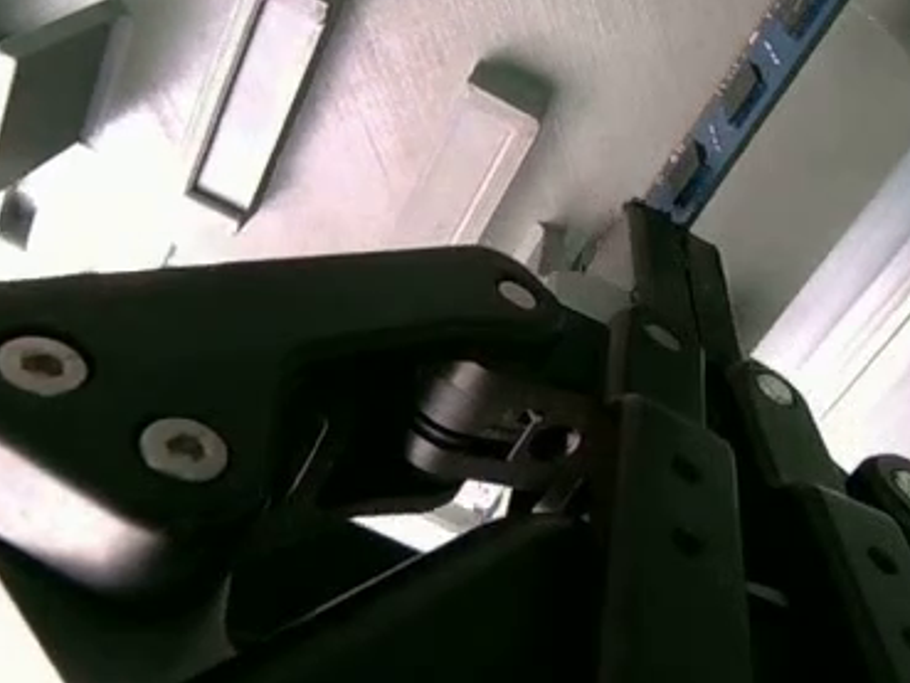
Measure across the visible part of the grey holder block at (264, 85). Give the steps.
Actual size: about 1.7 cm
Opposite edges: (214, 67), (297, 98)
Apparent size = sqrt((297 - 214)^2 + (98 - 67)^2) = 89 px
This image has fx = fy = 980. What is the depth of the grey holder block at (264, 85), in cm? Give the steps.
Depth = focal length * actual size / apparent size = 980 * 1.7 / 89 = 18.7 cm
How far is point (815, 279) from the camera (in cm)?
23.4
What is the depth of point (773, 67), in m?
0.152
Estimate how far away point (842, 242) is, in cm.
22.9
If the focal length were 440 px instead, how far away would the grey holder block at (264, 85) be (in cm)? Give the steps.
Depth = focal length * actual size / apparent size = 440 * 1.7 / 89 = 8.4 cm
